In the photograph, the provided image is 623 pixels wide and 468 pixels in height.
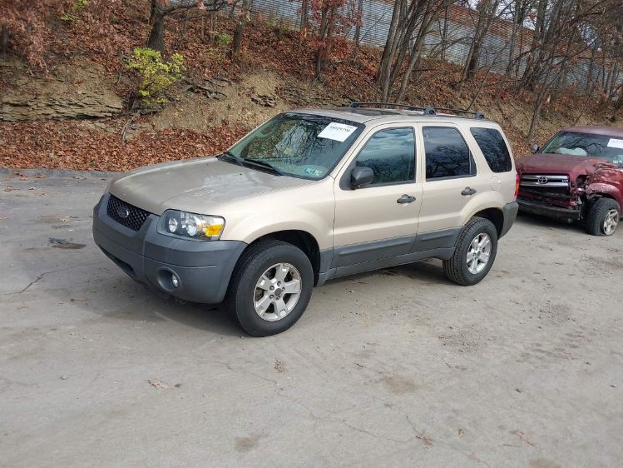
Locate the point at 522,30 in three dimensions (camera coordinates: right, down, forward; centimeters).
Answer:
(746, -718, 2102)

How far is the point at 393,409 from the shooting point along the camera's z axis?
4018mm

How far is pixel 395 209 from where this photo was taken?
5.67 meters

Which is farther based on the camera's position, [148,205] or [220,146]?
[220,146]

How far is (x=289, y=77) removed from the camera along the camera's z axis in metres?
16.4

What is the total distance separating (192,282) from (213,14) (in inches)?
499

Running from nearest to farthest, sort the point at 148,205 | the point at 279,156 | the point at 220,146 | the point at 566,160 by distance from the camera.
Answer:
1. the point at 148,205
2. the point at 279,156
3. the point at 566,160
4. the point at 220,146

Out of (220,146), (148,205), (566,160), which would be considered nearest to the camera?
(148,205)

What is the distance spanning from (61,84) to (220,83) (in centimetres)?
385

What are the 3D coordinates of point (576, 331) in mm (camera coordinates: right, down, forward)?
(2506, 925, 5681)

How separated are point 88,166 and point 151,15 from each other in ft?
17.2

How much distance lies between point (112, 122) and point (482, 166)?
30.1ft

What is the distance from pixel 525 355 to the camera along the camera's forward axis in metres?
5.05

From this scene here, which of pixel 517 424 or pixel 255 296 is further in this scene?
pixel 255 296

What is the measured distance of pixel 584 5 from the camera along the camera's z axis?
17.2 m

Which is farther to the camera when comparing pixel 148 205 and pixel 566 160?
pixel 566 160

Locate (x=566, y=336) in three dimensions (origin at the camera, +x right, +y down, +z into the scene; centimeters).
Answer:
(236, 94, 555)

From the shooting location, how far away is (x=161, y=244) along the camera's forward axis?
14.8 feet

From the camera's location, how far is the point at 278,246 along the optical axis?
480 centimetres

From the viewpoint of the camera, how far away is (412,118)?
6054 mm

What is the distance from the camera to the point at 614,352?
525 centimetres

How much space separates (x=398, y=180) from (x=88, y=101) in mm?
9473

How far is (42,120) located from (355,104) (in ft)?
26.7
